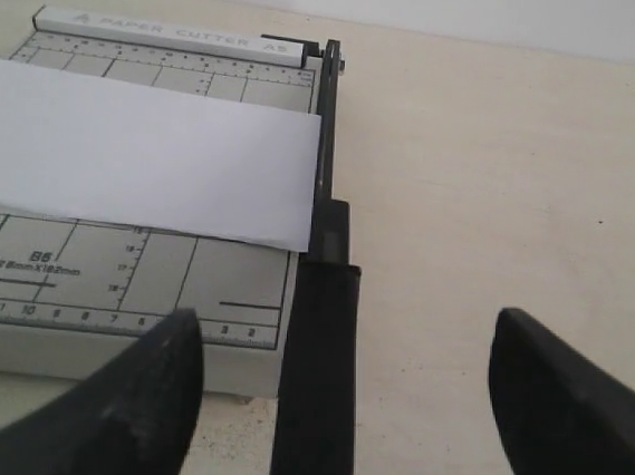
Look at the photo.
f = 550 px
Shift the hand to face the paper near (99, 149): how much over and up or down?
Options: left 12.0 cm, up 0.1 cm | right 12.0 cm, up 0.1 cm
left 12.0 cm, up 0.1 cm
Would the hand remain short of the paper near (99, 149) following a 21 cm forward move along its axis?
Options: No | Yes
No
